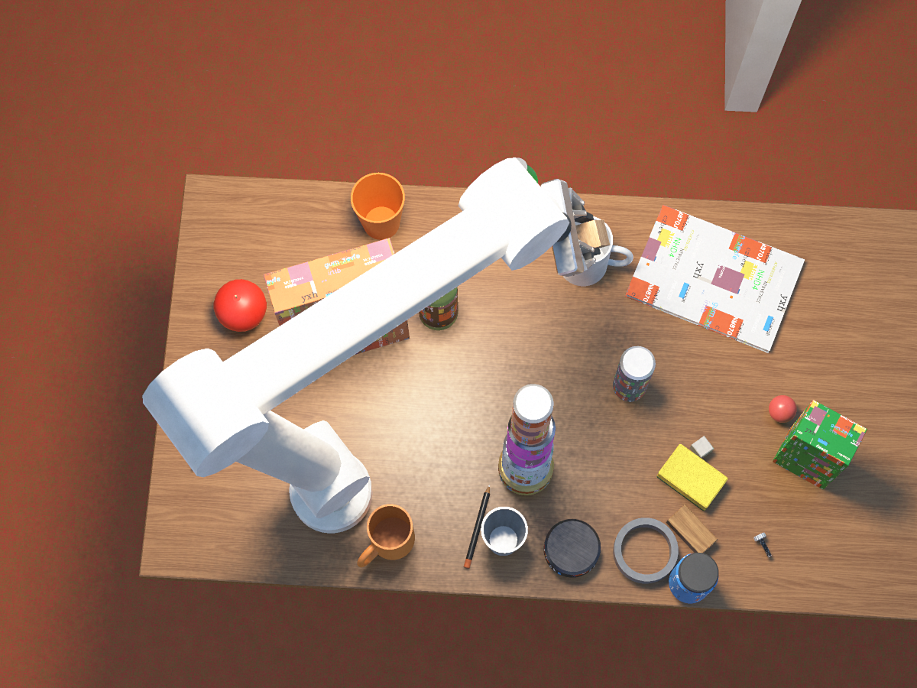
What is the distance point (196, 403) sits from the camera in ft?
5.501

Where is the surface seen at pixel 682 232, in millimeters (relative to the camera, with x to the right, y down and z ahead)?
(361, -180, 2538)

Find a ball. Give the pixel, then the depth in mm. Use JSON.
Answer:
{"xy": [782, 409], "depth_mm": 2422}

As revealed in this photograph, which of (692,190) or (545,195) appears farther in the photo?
(692,190)

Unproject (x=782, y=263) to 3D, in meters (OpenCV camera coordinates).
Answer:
(0.517, -0.129, 2.521)

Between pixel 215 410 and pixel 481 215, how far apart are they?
43.4cm

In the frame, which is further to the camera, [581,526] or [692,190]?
[692,190]

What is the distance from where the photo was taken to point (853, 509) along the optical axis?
241.8 centimetres

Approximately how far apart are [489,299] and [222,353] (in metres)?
0.433

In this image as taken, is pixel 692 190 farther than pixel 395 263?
Yes

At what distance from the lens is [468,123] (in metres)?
3.452

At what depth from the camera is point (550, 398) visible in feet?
6.757

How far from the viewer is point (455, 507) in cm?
242.4

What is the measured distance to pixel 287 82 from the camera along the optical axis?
3.485 metres

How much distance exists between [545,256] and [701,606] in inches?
23.83

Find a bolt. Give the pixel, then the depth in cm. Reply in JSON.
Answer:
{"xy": [763, 543], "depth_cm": 239.2}

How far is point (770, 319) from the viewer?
8.184ft

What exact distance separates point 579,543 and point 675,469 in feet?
0.613

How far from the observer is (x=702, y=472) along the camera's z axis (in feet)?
7.895
